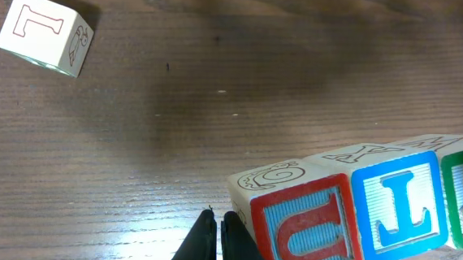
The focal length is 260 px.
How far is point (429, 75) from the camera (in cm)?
20.1
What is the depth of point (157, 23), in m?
0.17
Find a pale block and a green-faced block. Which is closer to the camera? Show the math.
Pale block: at (45, 32), depth ≈ 13.0 cm
Green-faced block: at (456, 147), depth ≈ 9.2 cm
Depths: 9.2 < 13.0
Closer: green-faced block
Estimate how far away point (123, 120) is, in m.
0.16
